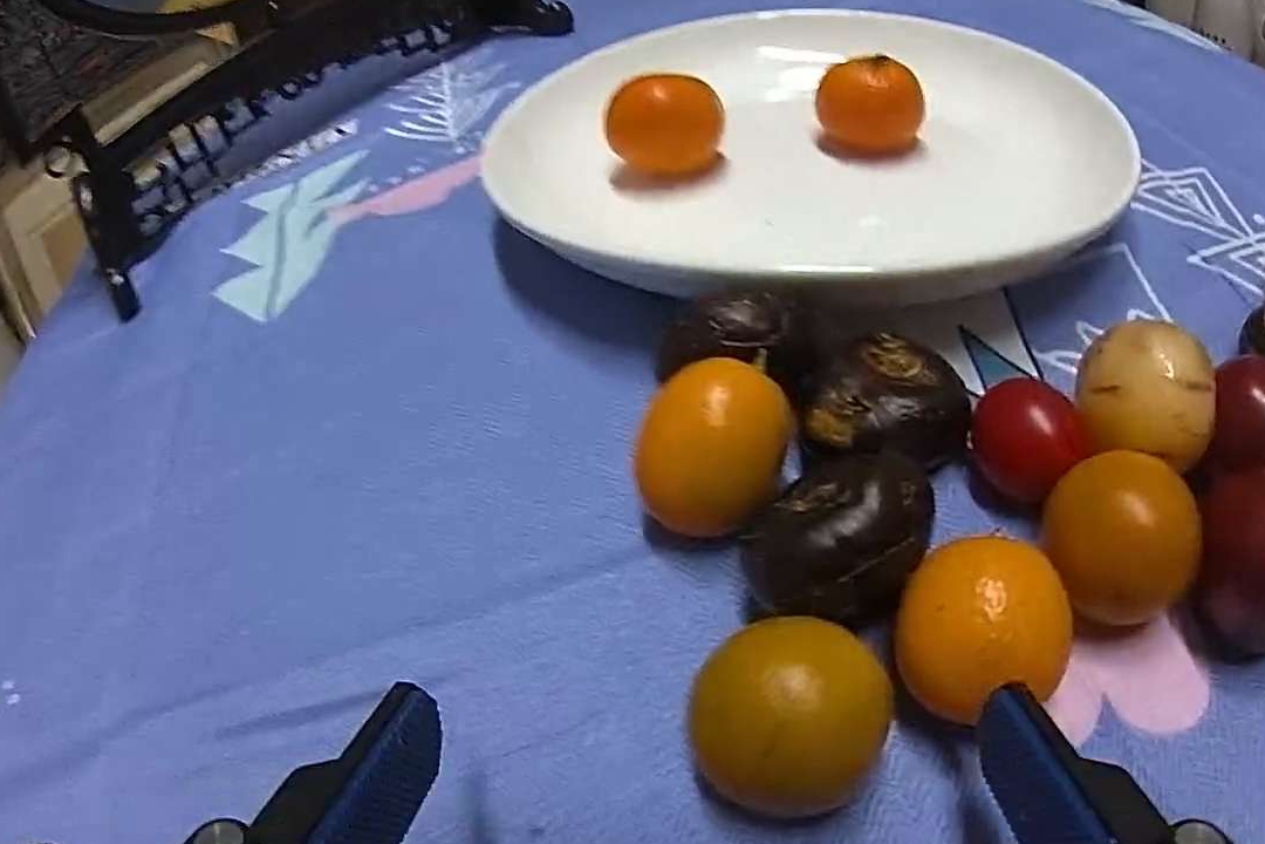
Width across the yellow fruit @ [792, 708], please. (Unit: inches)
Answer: 1.3 inches
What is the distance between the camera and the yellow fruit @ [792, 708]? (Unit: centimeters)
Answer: 11.1 centimeters
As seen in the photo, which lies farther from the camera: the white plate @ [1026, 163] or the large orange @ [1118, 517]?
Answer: The white plate
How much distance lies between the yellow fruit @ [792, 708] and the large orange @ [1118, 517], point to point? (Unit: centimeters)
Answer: 7.4 centimeters
